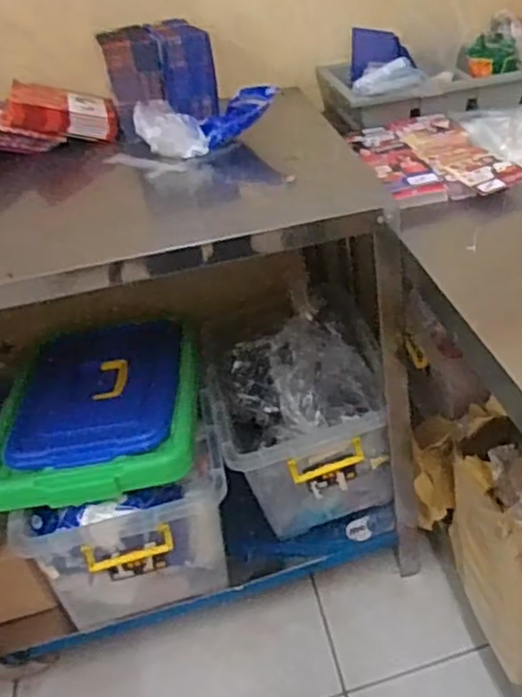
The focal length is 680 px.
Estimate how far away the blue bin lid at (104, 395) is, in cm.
134.1
